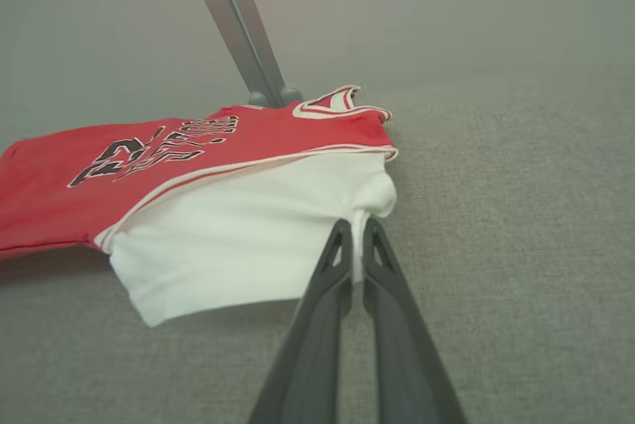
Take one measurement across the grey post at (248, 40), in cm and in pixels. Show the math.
Real size ≈ 7.5 cm
Opposite edges: (228, 50), (266, 33)
Size in pixels = √((266 − 228)² + (50 − 33)²) = 42 px
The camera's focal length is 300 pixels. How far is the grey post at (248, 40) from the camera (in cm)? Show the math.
Depth = focal length × real size ÷ size in pixels = 300 × 7.5 ÷ 42 = 53.6 cm
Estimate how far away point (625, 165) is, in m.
0.193
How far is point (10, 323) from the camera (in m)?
0.188
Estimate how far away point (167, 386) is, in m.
0.149
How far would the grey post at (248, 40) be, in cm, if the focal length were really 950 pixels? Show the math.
Depth = focal length × real size ÷ size in pixels = 950 × 7.5 ÷ 42 = 169.6 cm
